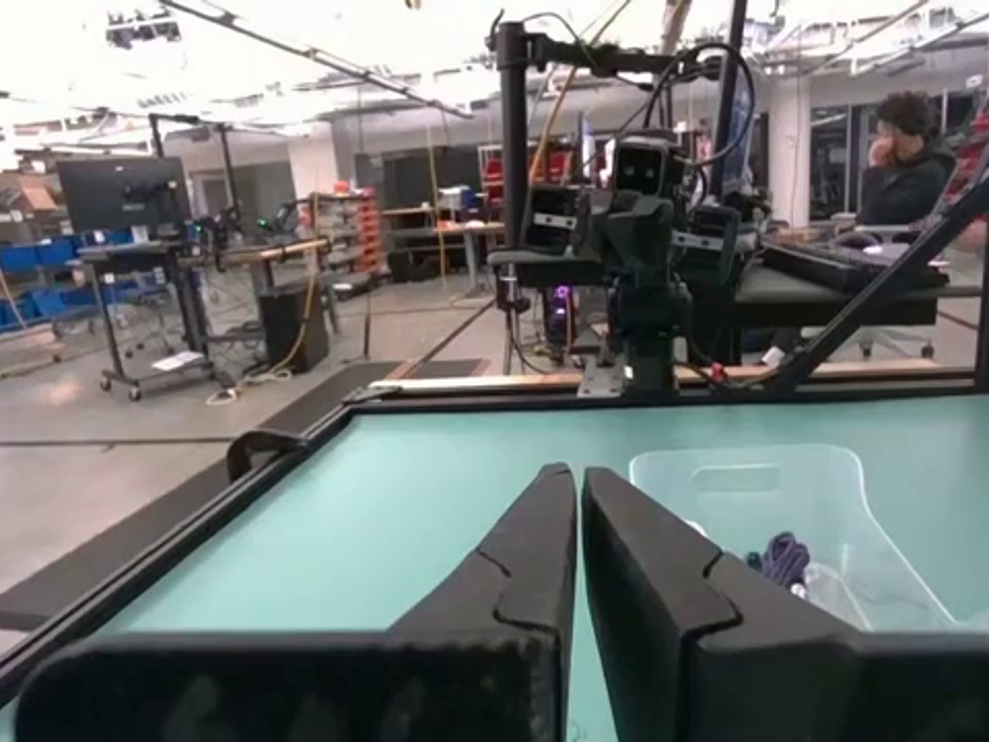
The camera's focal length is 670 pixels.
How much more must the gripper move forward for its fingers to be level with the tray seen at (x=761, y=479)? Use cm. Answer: Still 30.3 centimetres.
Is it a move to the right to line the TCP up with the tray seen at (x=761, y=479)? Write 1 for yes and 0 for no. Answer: 1
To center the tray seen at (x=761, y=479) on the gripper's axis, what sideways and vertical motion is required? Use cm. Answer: You'd move 15.3 centimetres to the right and 16.4 centimetres down.
